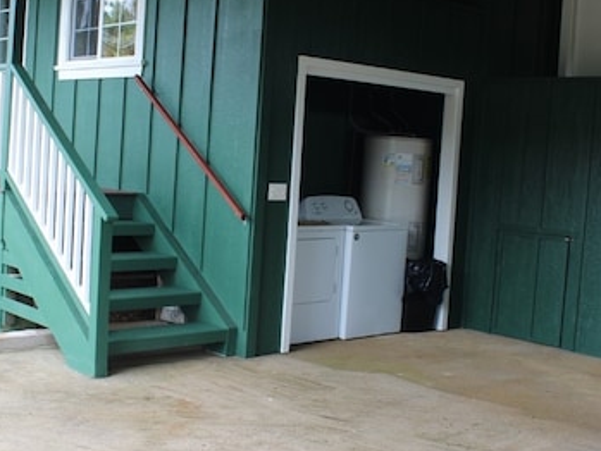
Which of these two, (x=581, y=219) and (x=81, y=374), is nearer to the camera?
(x=81, y=374)

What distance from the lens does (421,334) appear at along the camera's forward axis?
7006 millimetres

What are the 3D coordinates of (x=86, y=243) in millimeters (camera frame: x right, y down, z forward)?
(-1234, 104, 5288)

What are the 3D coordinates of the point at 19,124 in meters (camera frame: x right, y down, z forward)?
(-1.86, -0.67, 6.05)

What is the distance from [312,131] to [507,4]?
6.24 feet

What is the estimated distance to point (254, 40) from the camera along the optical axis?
5785 mm

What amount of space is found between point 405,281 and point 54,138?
2883mm

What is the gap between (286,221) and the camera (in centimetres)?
603

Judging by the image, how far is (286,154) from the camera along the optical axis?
19.7 ft

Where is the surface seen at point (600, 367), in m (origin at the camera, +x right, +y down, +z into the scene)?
(2.02, 0.96, 6.31)

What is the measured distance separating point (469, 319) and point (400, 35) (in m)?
2.34

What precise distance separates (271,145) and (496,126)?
2.21 meters

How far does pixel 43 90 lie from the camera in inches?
305

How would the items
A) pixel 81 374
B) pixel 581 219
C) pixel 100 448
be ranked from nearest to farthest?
pixel 100 448
pixel 81 374
pixel 581 219

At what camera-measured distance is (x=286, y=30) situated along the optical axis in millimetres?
5857

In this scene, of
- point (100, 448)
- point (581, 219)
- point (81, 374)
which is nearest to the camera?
point (100, 448)

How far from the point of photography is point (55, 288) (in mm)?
5454

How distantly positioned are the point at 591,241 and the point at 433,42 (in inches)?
72.9

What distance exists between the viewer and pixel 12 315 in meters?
6.43

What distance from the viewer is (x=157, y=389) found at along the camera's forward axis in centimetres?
498

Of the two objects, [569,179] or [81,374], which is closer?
[81,374]

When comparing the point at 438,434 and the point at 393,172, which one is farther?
the point at 393,172

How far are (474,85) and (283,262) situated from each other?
2.34m
